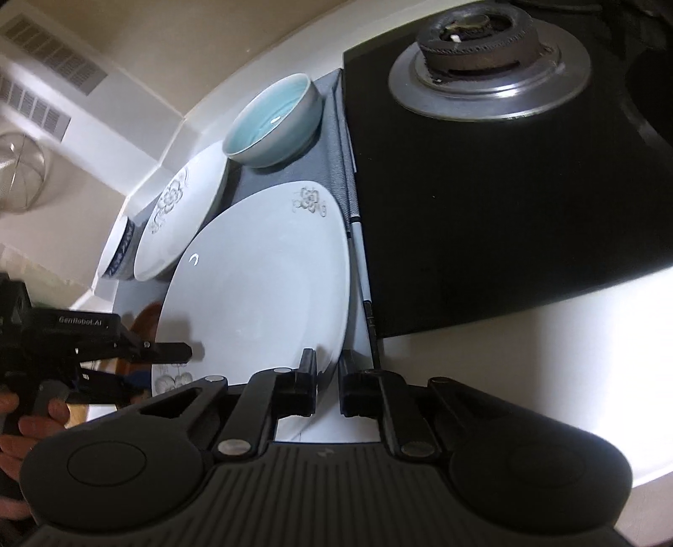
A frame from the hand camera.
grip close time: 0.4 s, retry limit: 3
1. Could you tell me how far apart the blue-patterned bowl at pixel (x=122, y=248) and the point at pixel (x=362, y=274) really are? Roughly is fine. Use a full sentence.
Going straight from the blue-patterned bowl at pixel (x=122, y=248) to the point at pixel (x=362, y=274) covers 17 in.
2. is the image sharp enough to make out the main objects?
Yes, the main objects are clear enough to make out, though the image is a little soft.
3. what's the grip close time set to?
0.4 s
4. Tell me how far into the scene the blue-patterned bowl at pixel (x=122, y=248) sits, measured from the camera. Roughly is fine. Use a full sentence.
Seen from the camera, the blue-patterned bowl at pixel (x=122, y=248) lies at a depth of 17 in.
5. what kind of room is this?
a kitchen
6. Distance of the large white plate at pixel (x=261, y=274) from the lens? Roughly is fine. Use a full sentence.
In camera coordinates, the large white plate at pixel (x=261, y=274) has a depth of 9 in.
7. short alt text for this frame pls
Gripper at a plate beside a stove
